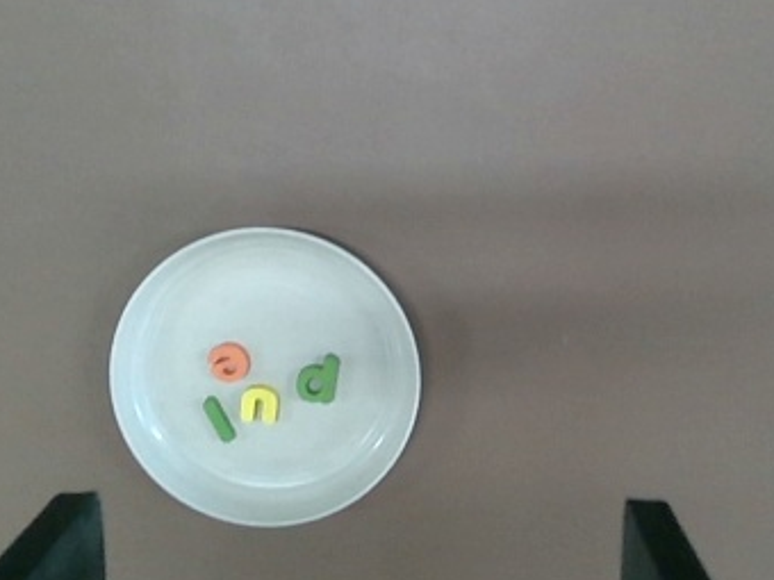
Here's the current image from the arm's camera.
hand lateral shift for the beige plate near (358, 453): Left: 3.2 cm.
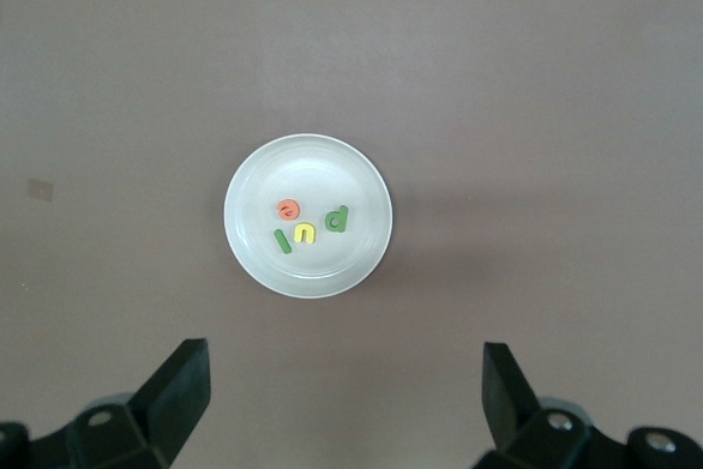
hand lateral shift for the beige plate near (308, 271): Left: 7.4 cm.
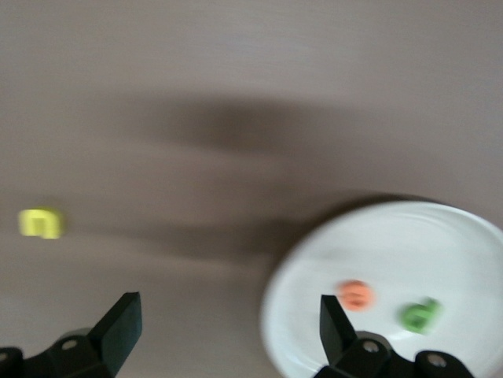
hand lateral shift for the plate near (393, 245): Right: 11.9 cm.
